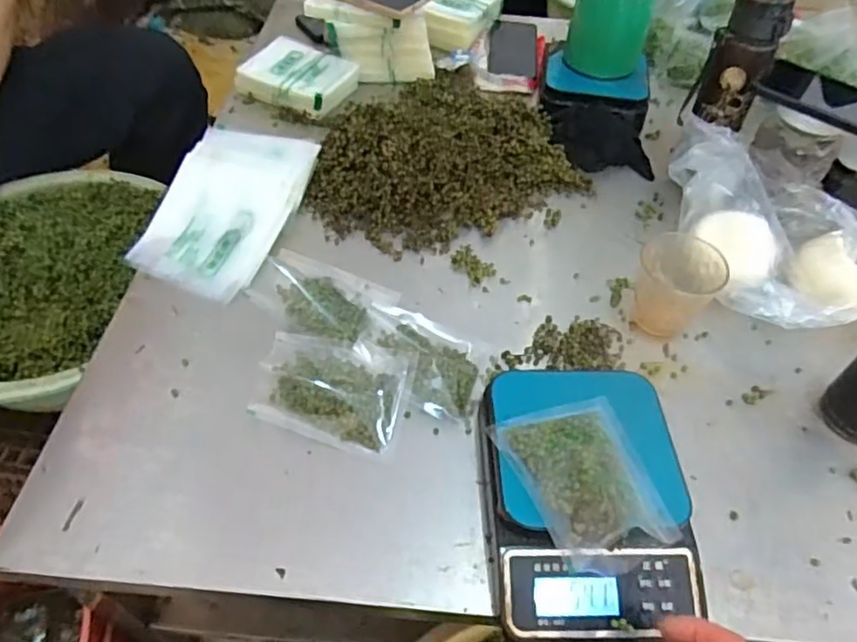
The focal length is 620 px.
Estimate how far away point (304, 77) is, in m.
0.890
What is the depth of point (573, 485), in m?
0.455
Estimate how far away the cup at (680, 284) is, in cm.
65.1
